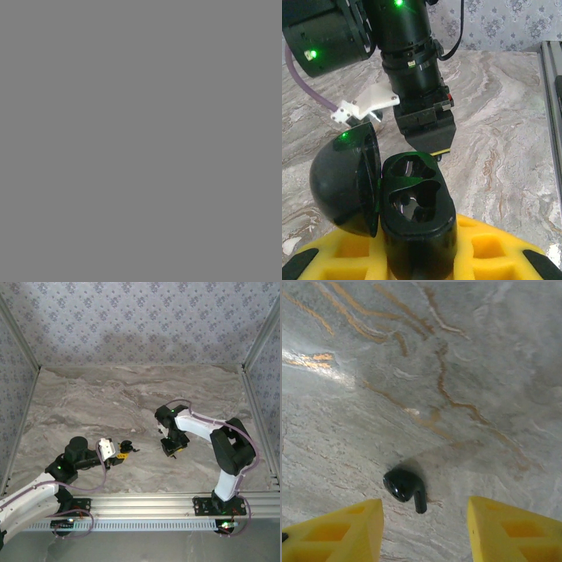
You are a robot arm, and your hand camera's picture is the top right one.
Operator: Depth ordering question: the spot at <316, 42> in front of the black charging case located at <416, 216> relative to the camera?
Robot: No.
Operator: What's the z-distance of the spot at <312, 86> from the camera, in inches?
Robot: 21.8 inches.
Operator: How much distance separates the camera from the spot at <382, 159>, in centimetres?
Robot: 34.8 centimetres.
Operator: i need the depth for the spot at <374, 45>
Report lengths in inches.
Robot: 8.9 inches.
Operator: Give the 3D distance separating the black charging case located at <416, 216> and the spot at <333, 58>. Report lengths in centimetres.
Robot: 18.0 centimetres.
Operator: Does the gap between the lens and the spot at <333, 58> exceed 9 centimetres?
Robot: Yes.
